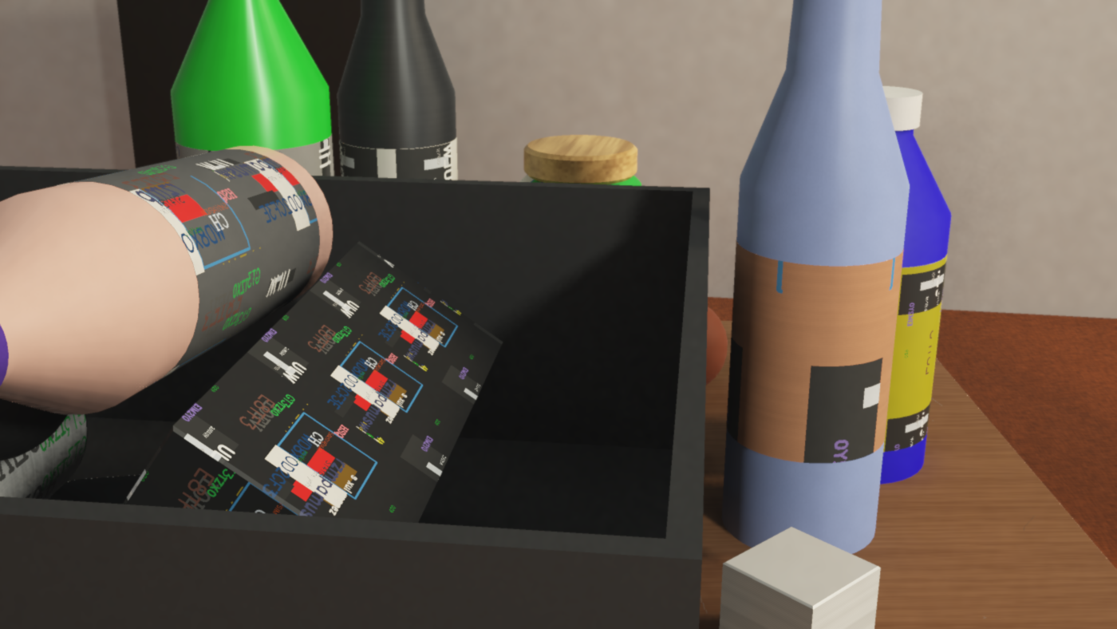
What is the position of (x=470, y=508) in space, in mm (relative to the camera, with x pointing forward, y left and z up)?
(490, 35, -77)

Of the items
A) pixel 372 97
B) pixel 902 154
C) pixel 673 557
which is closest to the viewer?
pixel 673 557

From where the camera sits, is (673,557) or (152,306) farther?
(152,306)

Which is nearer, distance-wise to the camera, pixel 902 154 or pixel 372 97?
pixel 902 154

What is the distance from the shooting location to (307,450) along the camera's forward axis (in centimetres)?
32.7

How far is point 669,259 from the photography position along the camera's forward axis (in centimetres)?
51.3

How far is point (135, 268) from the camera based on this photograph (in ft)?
1.070

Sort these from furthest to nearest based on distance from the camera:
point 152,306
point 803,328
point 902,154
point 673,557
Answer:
point 902,154, point 803,328, point 152,306, point 673,557

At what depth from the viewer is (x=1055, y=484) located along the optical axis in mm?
2425

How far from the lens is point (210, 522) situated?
24.0 cm

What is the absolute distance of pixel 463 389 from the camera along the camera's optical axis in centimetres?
41.1

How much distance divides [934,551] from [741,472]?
0.080m

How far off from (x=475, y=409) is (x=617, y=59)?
9.538 feet

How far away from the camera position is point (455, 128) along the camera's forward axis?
62.9 centimetres

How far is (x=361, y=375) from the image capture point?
377 millimetres

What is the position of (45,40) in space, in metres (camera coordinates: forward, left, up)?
(3.600, 1.509, 0.806)

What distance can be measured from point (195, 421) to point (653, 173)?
10.434ft

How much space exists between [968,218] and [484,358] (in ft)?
10.263

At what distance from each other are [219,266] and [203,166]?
0.175 feet

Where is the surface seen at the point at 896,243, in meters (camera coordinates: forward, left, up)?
(0.429, -0.118, 0.025)

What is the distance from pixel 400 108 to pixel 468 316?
0.127m

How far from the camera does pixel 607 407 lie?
53.9cm

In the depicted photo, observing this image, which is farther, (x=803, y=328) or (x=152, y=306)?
(x=803, y=328)
